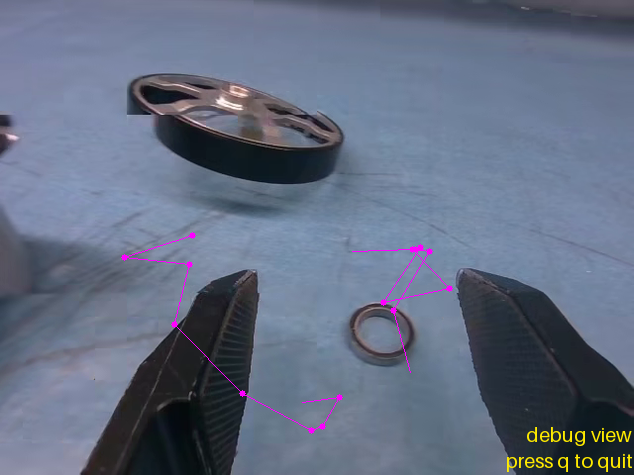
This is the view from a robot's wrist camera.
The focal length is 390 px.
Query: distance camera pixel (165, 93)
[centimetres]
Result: About 16.4 cm.
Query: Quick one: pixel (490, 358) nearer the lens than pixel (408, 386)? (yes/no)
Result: Yes.
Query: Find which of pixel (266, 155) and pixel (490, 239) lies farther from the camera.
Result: Pixel (490, 239).
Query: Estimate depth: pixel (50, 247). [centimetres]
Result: About 15.1 cm.
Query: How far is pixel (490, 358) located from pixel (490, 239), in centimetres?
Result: About 10.0 cm.
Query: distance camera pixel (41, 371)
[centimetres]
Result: About 11.5 cm.
